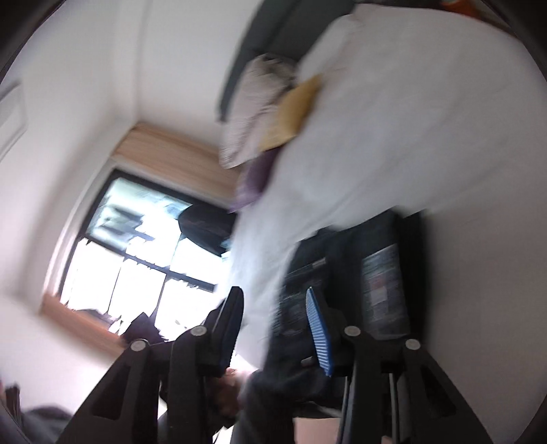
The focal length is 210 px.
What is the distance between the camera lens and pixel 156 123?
2.262 metres

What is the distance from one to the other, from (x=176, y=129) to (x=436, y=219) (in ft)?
9.736

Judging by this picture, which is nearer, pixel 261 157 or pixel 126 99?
pixel 261 157

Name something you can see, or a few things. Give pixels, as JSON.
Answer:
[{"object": "pants", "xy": [345, 273]}, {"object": "window", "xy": [136, 252]}]

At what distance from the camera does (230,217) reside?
215.0 centimetres

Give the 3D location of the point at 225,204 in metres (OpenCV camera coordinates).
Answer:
(-0.558, -0.397, 2.482)

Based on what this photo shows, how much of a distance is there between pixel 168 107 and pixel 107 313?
9.809 ft

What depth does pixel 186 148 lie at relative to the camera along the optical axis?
2.372m

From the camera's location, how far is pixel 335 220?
14.53 inches

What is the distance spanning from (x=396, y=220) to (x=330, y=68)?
3.606 ft

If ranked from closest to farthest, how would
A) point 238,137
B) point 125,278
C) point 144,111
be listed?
1. point 238,137
2. point 144,111
3. point 125,278

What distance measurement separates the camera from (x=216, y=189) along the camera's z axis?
2.394 meters

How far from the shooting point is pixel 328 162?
482mm

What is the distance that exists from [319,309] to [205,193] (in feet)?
7.971

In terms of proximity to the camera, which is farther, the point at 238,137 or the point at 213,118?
the point at 213,118

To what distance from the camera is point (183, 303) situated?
273.2 cm

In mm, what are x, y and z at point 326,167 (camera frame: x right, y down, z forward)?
(135, -172, 484)

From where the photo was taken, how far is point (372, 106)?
0.361m
